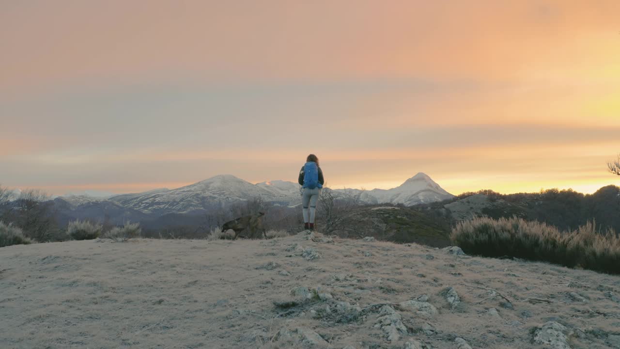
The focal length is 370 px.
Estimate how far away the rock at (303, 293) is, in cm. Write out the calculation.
Endpoints: (290, 293), (314, 293)
True size ≈ 33.9 cm
Size in pixels = 314 - 290 = 24 px
Distance = focal length · true size / size in pixels = 370 · 33.9 / 24 = 522.6 cm
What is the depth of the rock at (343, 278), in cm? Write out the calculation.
Endpoints: (331, 277), (353, 277)
True size ≈ 36.3 cm
Size in pixels = 353 - 331 = 22 px
Distance = focal length · true size / size in pixels = 370 · 36.3 / 22 = 610.5 cm
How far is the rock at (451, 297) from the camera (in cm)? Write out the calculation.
Endpoints: (445, 288), (456, 307)
True size ≈ 31.8 cm
Size in pixels = √((456 - 445)² + (307 - 288)²) = 22 px
Distance = focal length · true size / size in pixels = 370 · 31.8 / 22 = 534.8 cm
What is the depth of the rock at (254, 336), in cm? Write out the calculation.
Endpoints: (239, 337), (272, 337)
True size ≈ 36.5 cm
Size in pixels = 272 - 239 = 33 px
Distance = focal length · true size / size in pixels = 370 · 36.5 / 33 = 409.2 cm
